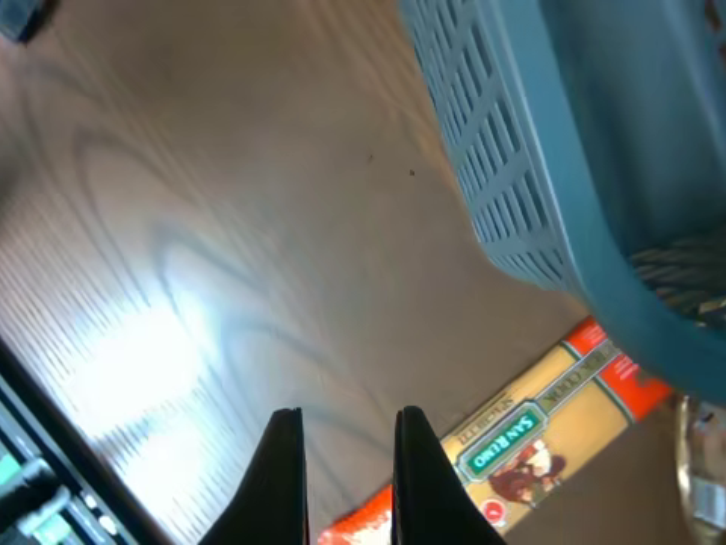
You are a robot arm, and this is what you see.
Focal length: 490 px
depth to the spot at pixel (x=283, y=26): 44.2 cm
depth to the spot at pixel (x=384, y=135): 43.6 cm
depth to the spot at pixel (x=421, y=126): 43.7 cm
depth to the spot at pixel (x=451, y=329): 42.6 cm
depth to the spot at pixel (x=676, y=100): 40.4 cm
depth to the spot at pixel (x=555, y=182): 14.8 cm
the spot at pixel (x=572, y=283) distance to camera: 15.5 cm
